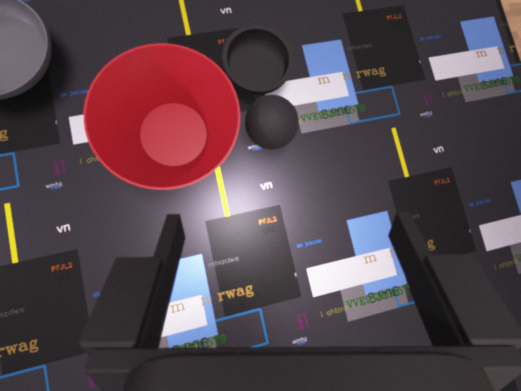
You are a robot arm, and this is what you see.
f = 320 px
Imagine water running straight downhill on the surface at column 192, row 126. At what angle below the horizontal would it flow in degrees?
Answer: 0
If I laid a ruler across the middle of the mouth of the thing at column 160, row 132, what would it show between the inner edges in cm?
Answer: 10.3
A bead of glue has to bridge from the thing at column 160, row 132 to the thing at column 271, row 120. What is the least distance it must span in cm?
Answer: 1.3
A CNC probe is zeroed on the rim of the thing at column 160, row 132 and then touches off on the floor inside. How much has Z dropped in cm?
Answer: 4.3
